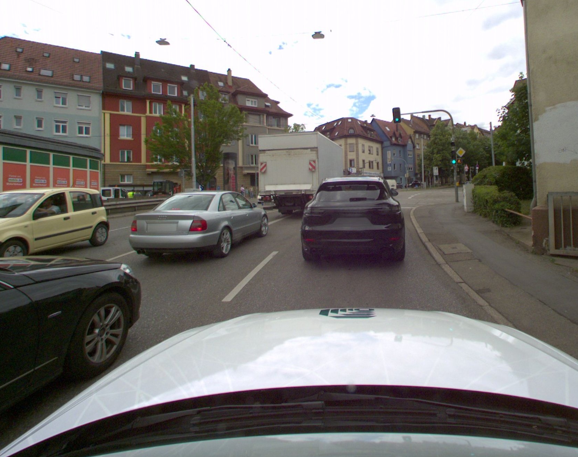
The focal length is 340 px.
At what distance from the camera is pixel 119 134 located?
1857 inches

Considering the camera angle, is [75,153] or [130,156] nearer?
[75,153]

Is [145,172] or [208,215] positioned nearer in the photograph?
[208,215]

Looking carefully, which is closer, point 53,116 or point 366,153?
point 53,116

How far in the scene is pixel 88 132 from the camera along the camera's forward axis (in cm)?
4535

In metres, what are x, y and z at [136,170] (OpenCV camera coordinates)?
(-19.76, -7.96, 48.08)

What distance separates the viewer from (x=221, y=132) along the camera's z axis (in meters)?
29.3

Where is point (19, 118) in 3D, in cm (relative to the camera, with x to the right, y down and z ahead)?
(-3025, -1273, 4260)

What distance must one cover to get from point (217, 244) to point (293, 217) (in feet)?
25.5

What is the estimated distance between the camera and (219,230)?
23.6 ft

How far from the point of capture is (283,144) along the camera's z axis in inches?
536

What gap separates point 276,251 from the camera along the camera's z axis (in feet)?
25.2

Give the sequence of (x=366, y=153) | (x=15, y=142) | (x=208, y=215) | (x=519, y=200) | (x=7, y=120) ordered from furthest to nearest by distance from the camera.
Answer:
(x=366, y=153) → (x=7, y=120) → (x=15, y=142) → (x=519, y=200) → (x=208, y=215)

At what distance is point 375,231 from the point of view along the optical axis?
5.69 meters

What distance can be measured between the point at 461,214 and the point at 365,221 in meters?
7.57

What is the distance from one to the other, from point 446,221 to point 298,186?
594cm

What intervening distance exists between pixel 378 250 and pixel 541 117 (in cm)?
394

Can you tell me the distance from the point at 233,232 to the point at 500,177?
494 inches

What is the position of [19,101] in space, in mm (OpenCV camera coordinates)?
(-30125, -14551, 42110)

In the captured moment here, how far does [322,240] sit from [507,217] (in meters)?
5.28

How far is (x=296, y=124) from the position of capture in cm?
5106

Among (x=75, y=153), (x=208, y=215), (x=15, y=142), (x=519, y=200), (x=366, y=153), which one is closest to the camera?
(x=208, y=215)

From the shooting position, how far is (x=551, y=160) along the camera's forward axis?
5.38 metres
